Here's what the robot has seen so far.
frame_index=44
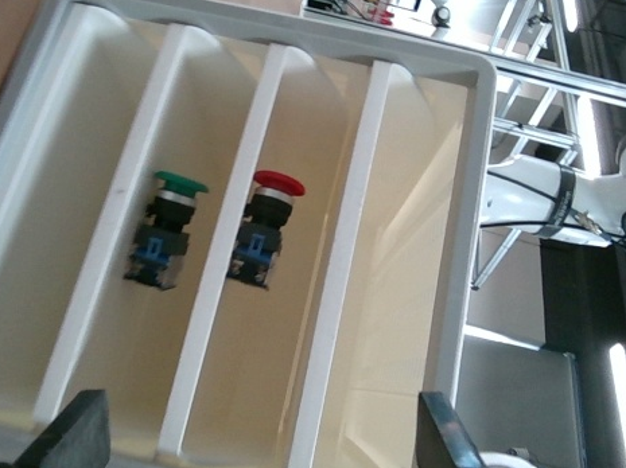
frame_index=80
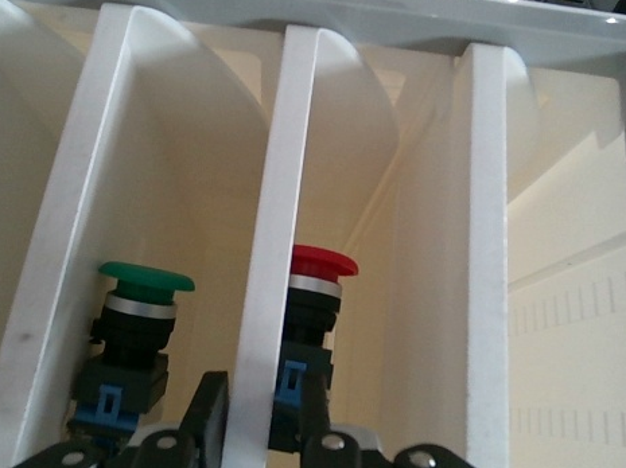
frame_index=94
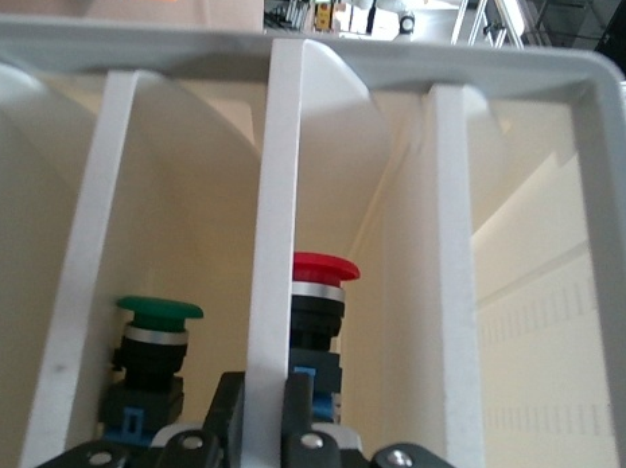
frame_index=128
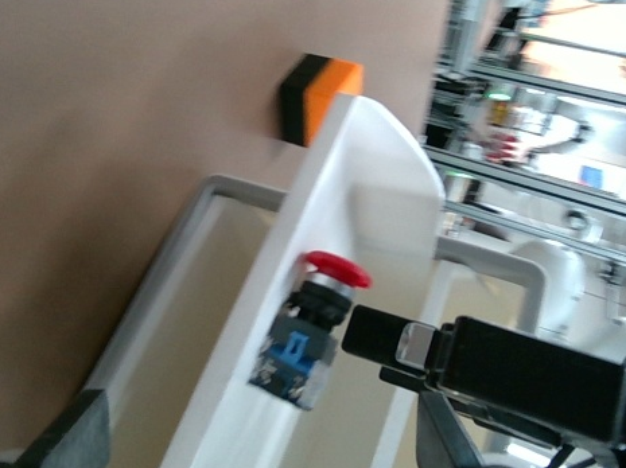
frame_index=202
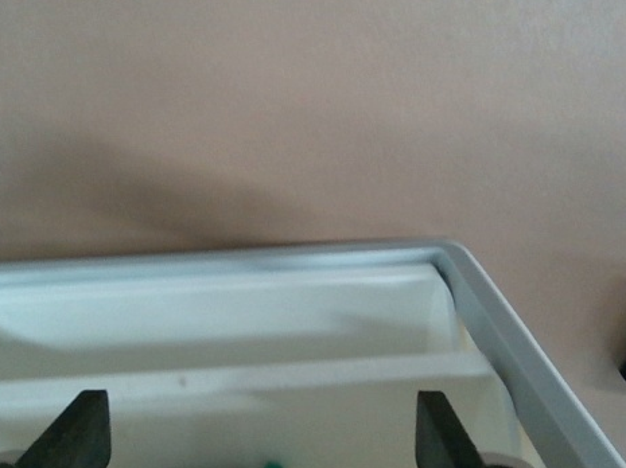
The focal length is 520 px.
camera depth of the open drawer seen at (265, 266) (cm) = 26.2
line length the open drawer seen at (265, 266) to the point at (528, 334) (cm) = 12.4
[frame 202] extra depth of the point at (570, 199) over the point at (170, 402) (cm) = 8.1
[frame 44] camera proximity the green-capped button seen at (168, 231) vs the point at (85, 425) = point at (85, 425)
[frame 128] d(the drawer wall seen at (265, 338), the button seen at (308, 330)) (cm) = 2.0
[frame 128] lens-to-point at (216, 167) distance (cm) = 47.5
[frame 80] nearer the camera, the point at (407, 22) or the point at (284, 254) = point at (284, 254)
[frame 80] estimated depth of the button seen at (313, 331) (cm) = 21.1
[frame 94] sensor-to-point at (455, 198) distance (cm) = 19.4
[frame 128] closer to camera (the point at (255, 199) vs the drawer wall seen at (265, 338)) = drawer wall seen at (265, 338)
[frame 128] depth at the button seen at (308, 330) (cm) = 24.5
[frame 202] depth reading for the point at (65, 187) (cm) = 25.1
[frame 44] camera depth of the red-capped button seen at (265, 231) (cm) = 34.7
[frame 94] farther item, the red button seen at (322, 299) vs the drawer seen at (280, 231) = red button
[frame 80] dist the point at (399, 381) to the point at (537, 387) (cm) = 6.7
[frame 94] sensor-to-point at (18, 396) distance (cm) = 26.2
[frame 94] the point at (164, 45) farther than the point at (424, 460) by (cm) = 9.5
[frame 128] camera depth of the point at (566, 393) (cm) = 20.6
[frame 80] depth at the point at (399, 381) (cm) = 22.7
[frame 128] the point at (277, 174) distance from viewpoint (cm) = 61.5
